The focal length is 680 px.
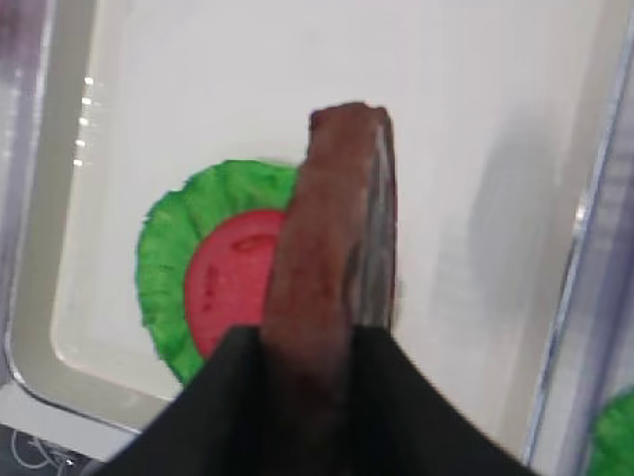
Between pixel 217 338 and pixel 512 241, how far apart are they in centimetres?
14.0

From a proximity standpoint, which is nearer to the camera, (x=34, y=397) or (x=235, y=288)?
(x=235, y=288)

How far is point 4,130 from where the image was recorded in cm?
34.0

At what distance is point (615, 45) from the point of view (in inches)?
11.28

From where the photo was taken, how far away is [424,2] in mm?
302

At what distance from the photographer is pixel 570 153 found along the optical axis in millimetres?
295

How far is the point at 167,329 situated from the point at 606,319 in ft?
0.65

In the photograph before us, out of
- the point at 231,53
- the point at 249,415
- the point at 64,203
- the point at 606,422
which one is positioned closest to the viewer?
the point at 249,415

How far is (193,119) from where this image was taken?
0.33 m

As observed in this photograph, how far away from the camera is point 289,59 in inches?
12.53

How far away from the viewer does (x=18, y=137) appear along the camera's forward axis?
13.31 inches

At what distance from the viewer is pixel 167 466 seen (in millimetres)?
75

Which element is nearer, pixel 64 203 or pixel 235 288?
pixel 235 288

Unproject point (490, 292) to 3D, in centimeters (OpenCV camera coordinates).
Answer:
(7.8, 2.5, 30.9)

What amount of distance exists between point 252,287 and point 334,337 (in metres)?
0.20

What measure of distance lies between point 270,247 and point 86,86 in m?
0.13

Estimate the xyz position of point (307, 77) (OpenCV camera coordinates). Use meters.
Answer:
(-0.004, -0.075, 0.317)
